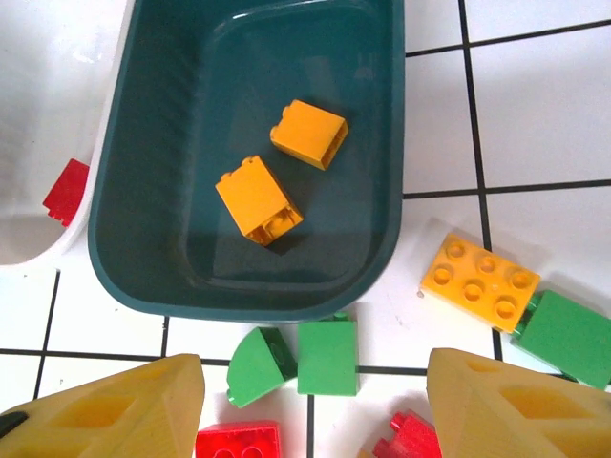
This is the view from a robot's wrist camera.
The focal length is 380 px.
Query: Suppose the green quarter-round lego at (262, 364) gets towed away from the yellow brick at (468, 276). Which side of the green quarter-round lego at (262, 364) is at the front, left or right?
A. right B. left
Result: B.
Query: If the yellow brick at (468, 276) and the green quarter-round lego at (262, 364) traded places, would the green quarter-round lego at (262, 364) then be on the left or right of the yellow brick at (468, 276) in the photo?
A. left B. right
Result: B.
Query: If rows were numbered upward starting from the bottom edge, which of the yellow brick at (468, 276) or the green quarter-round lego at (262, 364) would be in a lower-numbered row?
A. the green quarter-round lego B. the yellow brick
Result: A.
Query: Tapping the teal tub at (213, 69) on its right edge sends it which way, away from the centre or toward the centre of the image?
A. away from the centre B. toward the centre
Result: A.
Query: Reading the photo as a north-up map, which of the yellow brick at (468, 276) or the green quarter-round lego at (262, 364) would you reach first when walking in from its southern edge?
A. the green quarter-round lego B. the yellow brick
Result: A.
